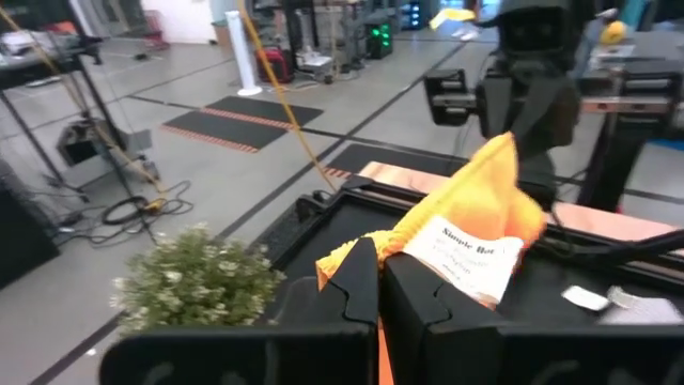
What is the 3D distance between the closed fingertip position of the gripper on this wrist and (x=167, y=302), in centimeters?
32.2

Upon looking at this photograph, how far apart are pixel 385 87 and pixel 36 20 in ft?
10.25

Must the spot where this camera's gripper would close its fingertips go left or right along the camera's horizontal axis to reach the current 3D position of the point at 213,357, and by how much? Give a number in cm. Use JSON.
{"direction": "left", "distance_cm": 2.4}

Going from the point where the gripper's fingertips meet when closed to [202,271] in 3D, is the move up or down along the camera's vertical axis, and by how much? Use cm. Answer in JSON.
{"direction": "down", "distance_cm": 6.4}

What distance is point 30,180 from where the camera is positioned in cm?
267.6

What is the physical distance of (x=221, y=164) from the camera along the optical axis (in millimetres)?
2871

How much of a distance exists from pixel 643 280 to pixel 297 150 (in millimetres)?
2615

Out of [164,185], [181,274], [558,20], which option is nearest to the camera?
[558,20]

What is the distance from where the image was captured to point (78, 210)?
94.71 inches

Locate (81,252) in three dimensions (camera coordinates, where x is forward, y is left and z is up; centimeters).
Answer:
(208.9, 160.6, -35.1)

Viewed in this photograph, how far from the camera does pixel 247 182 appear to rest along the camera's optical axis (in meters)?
2.59

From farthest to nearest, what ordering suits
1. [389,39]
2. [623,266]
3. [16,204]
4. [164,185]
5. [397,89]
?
[389,39] → [397,89] → [164,185] → [16,204] → [623,266]

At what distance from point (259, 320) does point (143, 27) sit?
6.93 m

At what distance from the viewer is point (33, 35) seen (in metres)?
2.10

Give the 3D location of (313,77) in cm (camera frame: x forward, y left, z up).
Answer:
(468.8, 42.0, 159.8)

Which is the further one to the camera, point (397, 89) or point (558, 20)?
point (397, 89)

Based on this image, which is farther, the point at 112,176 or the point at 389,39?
the point at 389,39

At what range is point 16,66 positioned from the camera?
2.02 meters

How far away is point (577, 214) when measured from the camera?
2.249 feet

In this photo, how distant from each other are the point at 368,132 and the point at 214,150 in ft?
4.57

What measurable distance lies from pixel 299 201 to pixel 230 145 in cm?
256.7

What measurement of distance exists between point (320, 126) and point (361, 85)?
4.019 feet

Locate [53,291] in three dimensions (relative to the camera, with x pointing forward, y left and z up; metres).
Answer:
(1.842, 1.566, -0.517)

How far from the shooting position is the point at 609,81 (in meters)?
0.25

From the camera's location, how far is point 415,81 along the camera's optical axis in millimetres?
4186

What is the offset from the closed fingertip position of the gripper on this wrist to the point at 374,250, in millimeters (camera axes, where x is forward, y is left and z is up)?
(-15, 2, 4)
